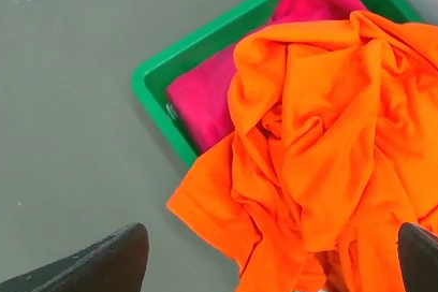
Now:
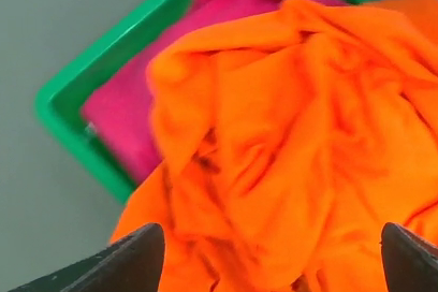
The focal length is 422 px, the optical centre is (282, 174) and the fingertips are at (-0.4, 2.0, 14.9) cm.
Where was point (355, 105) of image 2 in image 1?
[402, 100]
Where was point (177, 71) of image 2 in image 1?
[256, 54]
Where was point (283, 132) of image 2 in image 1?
[337, 111]
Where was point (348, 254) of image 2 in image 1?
[381, 224]
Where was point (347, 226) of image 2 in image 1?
[383, 196]
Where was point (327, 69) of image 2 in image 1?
[382, 69]
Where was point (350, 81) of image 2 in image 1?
[400, 82]
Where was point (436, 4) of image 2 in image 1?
out of view
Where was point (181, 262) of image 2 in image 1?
[232, 219]
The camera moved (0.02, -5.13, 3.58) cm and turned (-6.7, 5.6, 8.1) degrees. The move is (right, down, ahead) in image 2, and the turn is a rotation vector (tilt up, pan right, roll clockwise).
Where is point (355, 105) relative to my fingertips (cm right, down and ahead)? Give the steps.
Match in image 1: (402, 100)
Lens distortion: small
Without the rotation = (402, 100) rotated by (6.7, -5.6, -8.1) degrees = (346, 37)
Parallax in y = 37 - 105 = -68 px
Pixels from centre = 37 - 174 = -137 px
Depth = (focal length * move down - pixels from centre * move ahead) / parallax = (422 * (-5.13) - (-137) * 3.58) / (-68) = (-2164.86 - (-490.46)) / (-68) = -1674.4 / (-68) = 24.6 cm
Right of the camera = (x - centre x) * depth / focal length = (355 - 282) * 24.6 / 422 = 4.3 cm
Down from the camera = (y - centre y) * depth / focal length = (105 - 174) * 24.6 / 422 = -4.0 cm
Offset = (right, down, depth) - fingertips = (4.3, -4.0, 24.6) - (-0.4, 2.0, 14.9) = (4.7, -6.0, 9.7) cm
Is that point where the fingertips would close? no
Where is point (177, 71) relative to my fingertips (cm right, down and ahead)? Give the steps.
Match in image 1: (256, 54)
Lens distortion: small
Without the rotation = (256, 54) rotated by (6.7, -5.6, -8.1) degrees = (191, 5)
Parallax in y = 5 - 71 = -66 px
Pixels from centre = 5 - 174 = -169 px
Depth = (focal length * move down - pixels from centre * move ahead) / parallax = (422 * (-5.13) - (-169) * 3.58) / (-66) = (-2164.86 - (-605.02)) / (-66) = -1559.84 / (-66) = 23.6 cm
Right of the camera = (x - centre x) * depth / focal length = (177 - 282) * 23.6 / 422 = -5.9 cm
Down from the camera = (y - centre y) * depth / focal length = (71 - 174) * 23.6 / 422 = -5.8 cm
Offset = (right, down, depth) - fingertips = (-5.9, -5.8, 23.6) - (-0.4, 2.0, 14.9) = (-5.5, -7.8, 8.7) cm
Is that point where the fingertips would close? no
